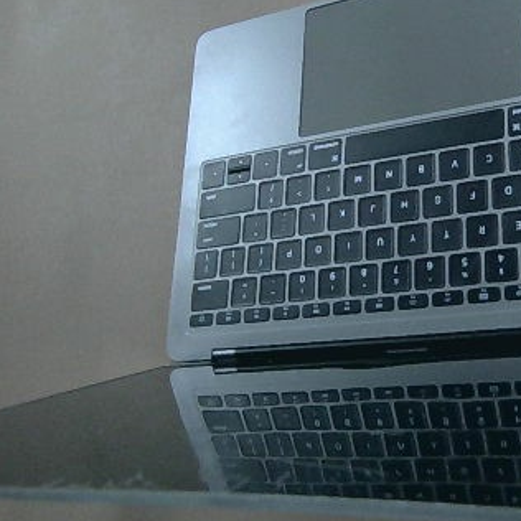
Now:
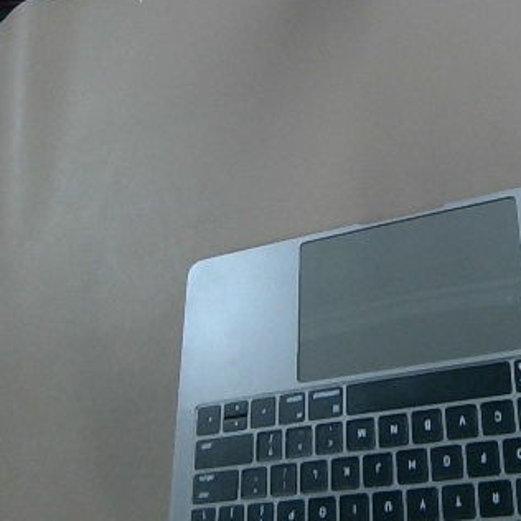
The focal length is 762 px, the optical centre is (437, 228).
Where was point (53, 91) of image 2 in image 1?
out of view
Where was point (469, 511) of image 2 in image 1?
[456, 243]
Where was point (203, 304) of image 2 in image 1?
[210, 70]
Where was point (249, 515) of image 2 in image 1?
[250, 255]
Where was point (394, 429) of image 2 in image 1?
[389, 174]
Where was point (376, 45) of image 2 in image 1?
out of view
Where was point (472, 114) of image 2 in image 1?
out of view
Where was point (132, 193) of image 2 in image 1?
out of view
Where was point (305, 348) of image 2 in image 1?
[308, 106]
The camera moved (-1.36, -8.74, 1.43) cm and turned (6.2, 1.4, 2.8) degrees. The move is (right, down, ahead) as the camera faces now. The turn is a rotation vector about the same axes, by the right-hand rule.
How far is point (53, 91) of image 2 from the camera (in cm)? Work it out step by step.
Same point in image 1: out of view, so can't triangulate
Estimated depth ≈ 62.1 cm
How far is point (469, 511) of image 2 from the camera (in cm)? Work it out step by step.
Same point in image 1: (456, 243)
Lens distortion: small
Without the rotation = (456, 243) rotated by (-6.2, -1.4, -2.8) degrees = (440, 325)
Disparity in y = 325 − 511 = -186 px
Pixels from centre = 325 − 228 = 97 px
Depth = (focal length × move down − pixels from centre × move ahead) ÷ disparity = (762 × (-8.74) − 97 × 1.43) ÷ (-186) = (-6659.88 − 138.71) ÷ (-186) = -6798.59 ÷ (-186) = 36.6 cm
